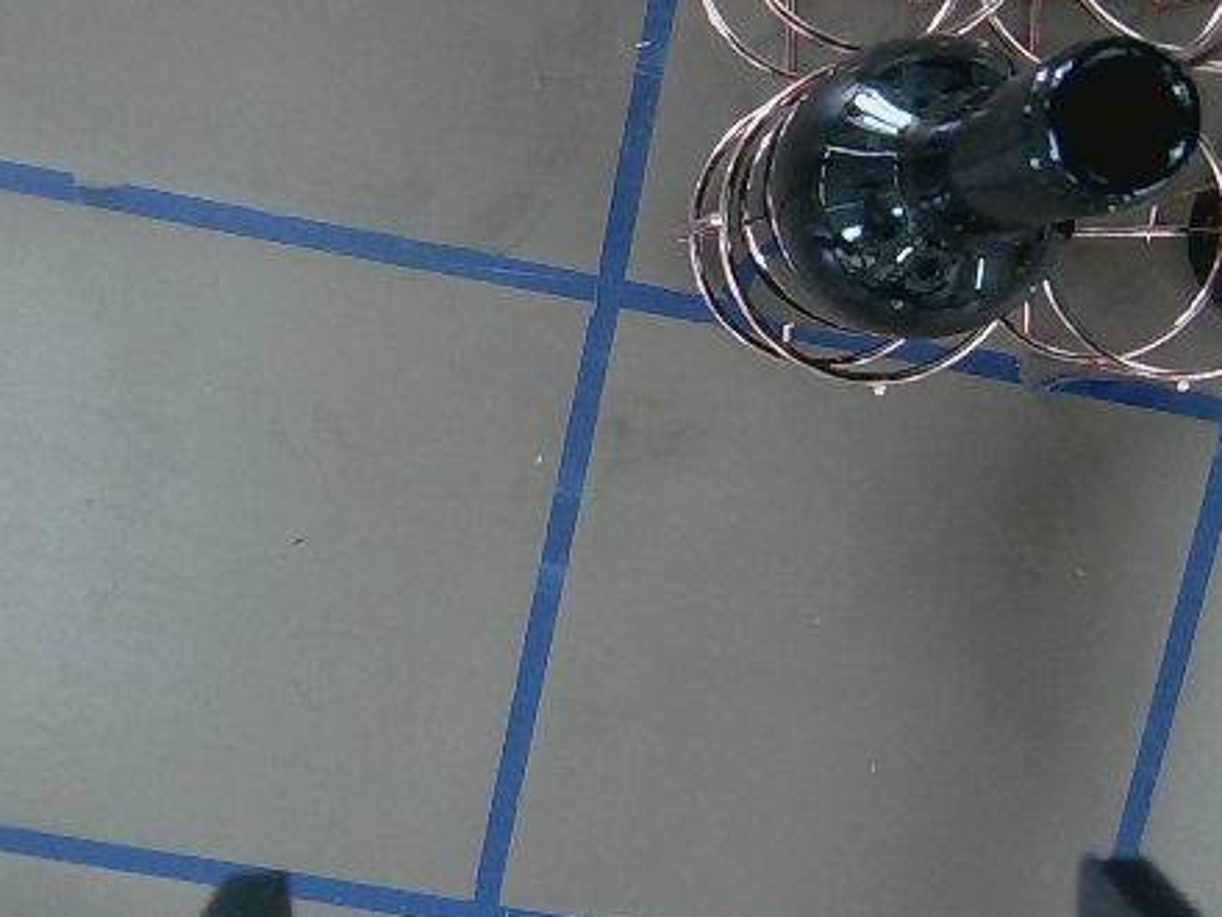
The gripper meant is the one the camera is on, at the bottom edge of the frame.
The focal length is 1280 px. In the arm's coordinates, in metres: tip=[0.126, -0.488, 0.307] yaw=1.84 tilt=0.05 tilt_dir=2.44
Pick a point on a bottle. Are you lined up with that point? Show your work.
Bottle: pixel (937, 168)
Spot straight below the gripper: (583, 522)
Offset right in the picture ≈ 0.067 m
Offset up in the picture ≈ 0.102 m
Picture right, in the arm's axes = (cos(yaw), sin(yaw)) = (cos(1.84), sin(1.84)) = (-0.266, 0.964)
Picture up, in the arm's axes = (-sin(yaw), cos(yaw)) = (-0.964, -0.266)
Move = offset right × picture right + offset up × picture up = 0.067 × (-0.266, 0.964) + 0.102 × (-0.964, -0.266) = (-0.116, 0.037) m
Target = tip + move = (0.126, -0.488) + (-0.116, 0.037) = (0.010, -0.451) m
Length of the move = √((-0.116)² + 0.037²) = 0.122 m
Lined up (within 0.02 m)? 0.122 ≥ 0.02, so no
